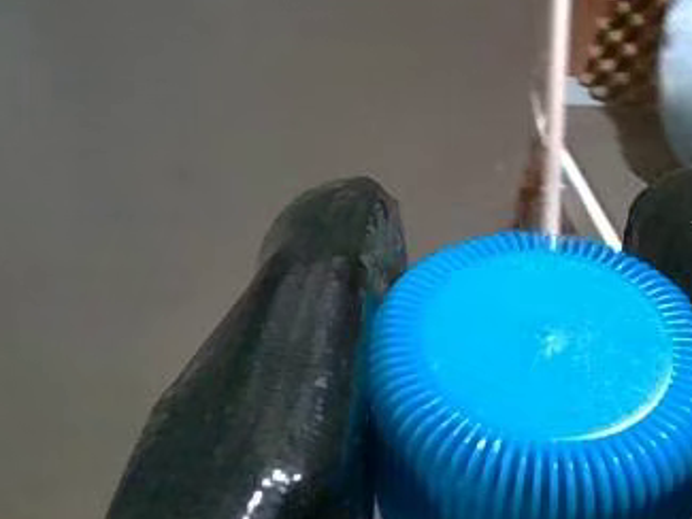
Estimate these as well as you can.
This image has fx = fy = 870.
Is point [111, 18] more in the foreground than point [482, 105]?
Yes.
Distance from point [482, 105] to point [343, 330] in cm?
44.1
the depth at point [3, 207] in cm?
39.7
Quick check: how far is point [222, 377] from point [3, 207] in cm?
36.0
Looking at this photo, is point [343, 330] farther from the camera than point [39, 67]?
No.
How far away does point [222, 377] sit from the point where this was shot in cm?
6.7
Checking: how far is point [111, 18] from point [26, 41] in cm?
3.4
